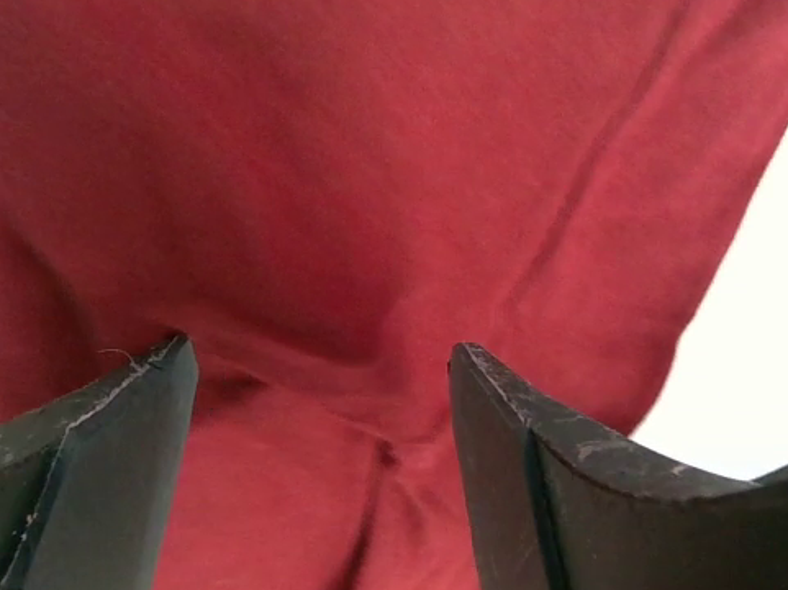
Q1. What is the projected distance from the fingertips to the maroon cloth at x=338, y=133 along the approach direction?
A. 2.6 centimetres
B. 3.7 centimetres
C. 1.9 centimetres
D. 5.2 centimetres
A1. B.

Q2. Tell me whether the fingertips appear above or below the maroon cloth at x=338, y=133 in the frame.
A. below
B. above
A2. A.

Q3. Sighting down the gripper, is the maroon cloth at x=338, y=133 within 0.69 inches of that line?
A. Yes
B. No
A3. B.

